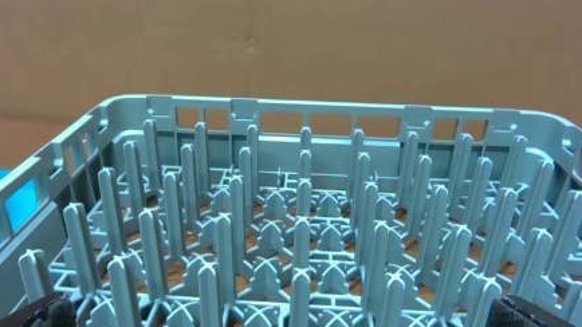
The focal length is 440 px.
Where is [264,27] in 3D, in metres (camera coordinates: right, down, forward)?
(-0.035, -0.180, 0.573)

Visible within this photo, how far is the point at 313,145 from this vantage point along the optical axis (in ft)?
1.60

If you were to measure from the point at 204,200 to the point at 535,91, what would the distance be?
447 mm

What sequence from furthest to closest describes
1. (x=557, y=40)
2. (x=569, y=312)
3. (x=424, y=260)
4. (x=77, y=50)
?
(x=77, y=50), (x=557, y=40), (x=424, y=260), (x=569, y=312)

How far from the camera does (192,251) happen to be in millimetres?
410

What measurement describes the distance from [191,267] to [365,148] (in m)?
0.23

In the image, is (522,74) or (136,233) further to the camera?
(522,74)

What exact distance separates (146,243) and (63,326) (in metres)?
0.25

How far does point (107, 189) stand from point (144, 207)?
6.7 cm

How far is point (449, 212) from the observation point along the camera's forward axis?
0.47 metres

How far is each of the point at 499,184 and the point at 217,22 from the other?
40.2 cm

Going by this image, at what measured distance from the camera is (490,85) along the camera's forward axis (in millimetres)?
575

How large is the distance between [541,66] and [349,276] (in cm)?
39.2

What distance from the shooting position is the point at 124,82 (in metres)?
0.63

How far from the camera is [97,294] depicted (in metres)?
0.34

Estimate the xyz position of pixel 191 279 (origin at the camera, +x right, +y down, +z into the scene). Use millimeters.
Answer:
(-83, 96, 360)

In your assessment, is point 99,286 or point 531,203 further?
point 531,203

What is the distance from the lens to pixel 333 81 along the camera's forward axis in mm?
593

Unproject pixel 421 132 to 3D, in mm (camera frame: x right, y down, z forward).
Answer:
(143, -35, 478)

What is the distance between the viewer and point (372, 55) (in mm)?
573

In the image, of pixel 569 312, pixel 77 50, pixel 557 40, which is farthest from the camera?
pixel 77 50

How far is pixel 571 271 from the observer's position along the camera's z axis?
38.2cm

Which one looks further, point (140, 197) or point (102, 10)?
point (102, 10)
